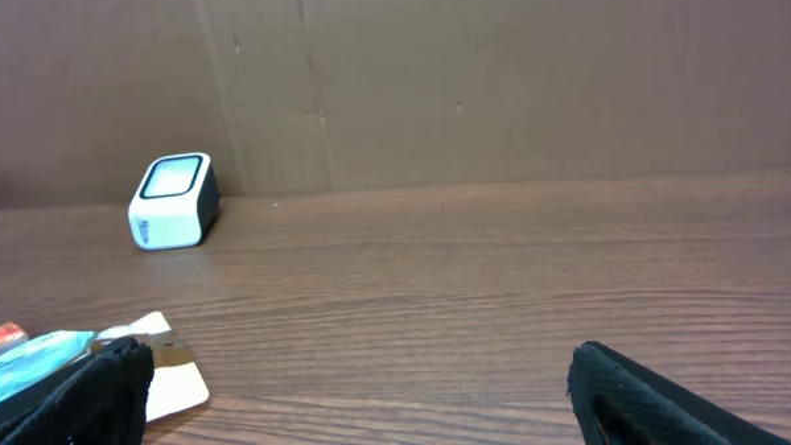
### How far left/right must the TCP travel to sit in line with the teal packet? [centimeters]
left 25.2 cm

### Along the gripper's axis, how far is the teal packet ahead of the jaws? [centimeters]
15.9 cm

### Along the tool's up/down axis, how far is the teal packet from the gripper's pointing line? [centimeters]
down 16.3 cm

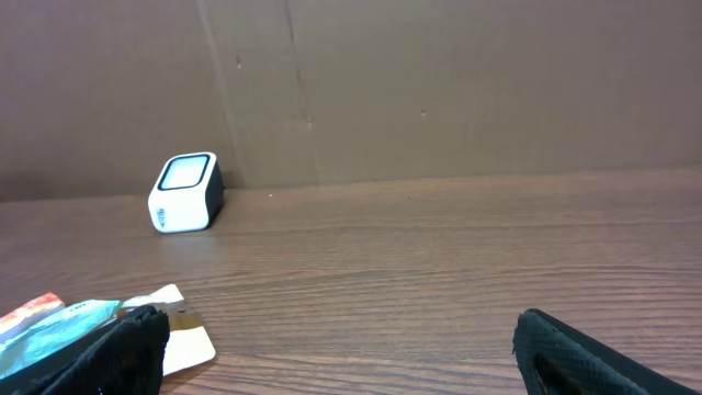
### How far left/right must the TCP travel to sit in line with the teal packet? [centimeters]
left 25.2 cm

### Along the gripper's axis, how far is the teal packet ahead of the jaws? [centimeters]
16.1 cm

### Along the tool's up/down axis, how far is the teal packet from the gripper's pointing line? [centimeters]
down 16.4 cm

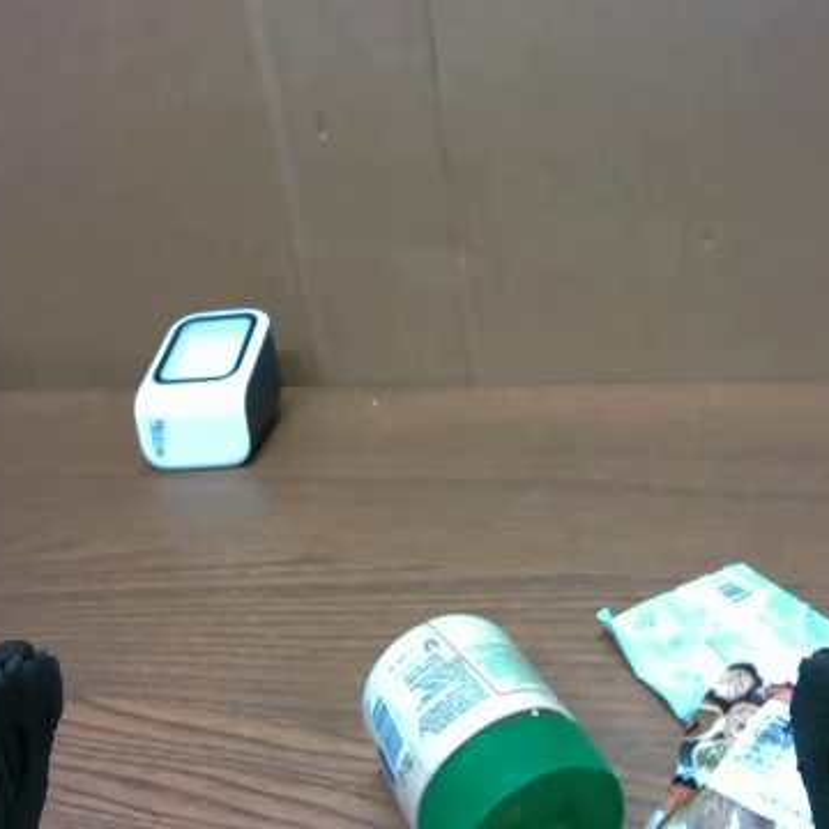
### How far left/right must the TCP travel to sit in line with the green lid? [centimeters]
right 2.5 cm

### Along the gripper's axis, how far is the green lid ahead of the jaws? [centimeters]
8.2 cm

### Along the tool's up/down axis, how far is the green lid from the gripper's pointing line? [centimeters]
down 11.8 cm

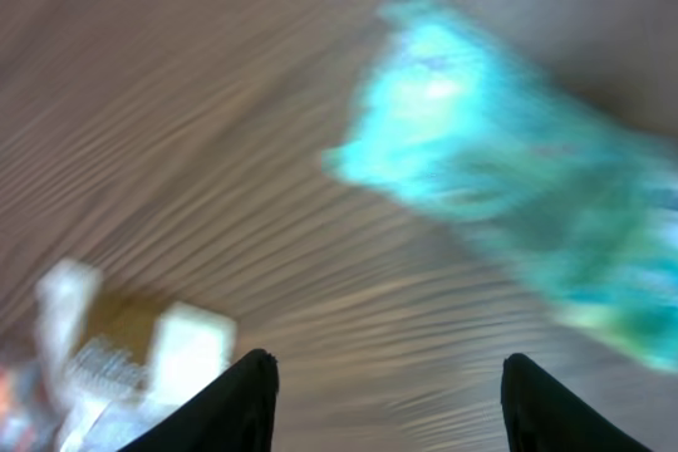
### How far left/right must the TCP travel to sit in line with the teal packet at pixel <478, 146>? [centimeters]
right 3.5 cm

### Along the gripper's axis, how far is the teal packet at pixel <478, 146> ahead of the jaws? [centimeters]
10.8 cm

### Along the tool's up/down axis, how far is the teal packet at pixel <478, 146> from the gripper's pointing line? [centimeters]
up 2.7 cm

